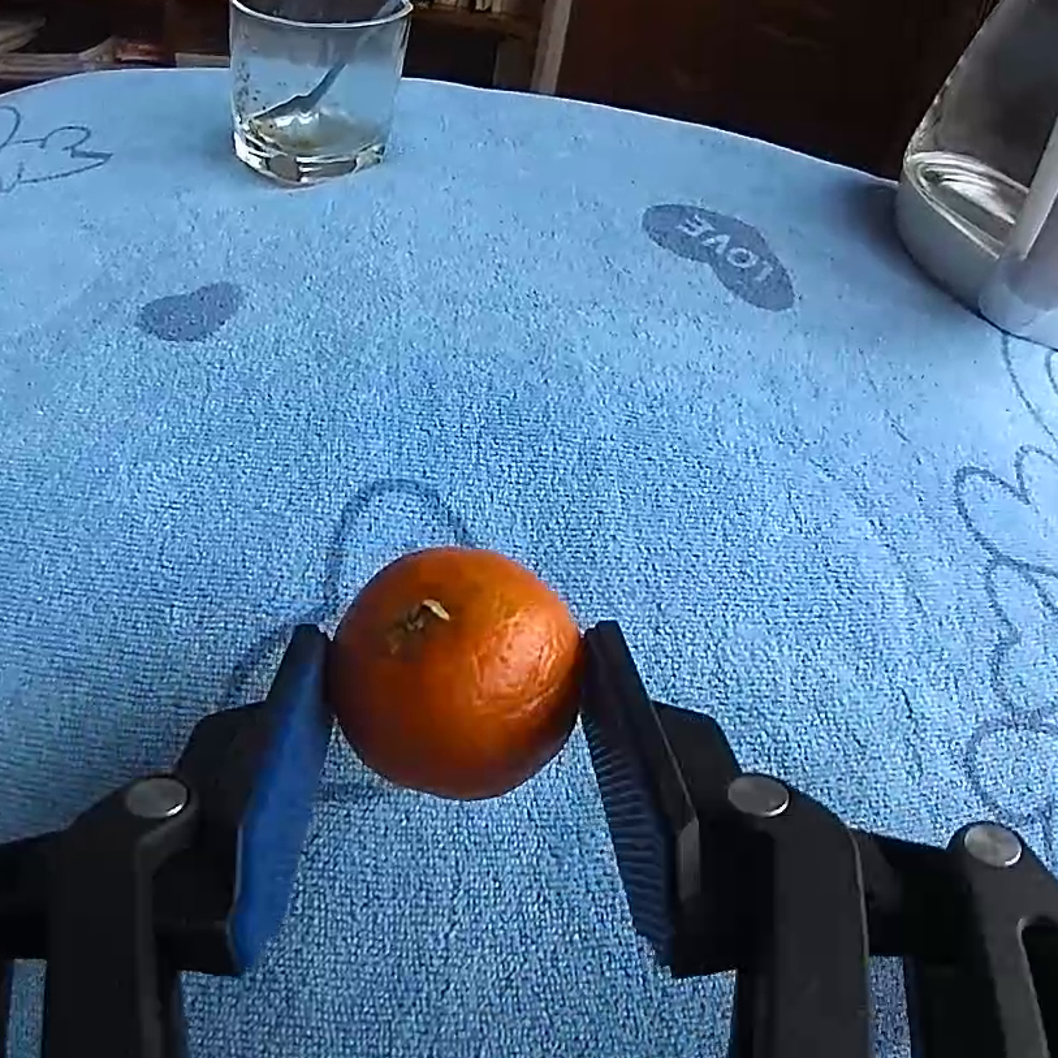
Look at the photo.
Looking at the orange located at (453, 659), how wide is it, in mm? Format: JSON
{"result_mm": 36}
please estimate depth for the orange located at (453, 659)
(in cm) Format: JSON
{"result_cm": 11}
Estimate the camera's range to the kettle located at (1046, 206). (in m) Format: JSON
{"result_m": 0.26}
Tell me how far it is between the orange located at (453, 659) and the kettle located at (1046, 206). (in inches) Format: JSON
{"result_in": 12}
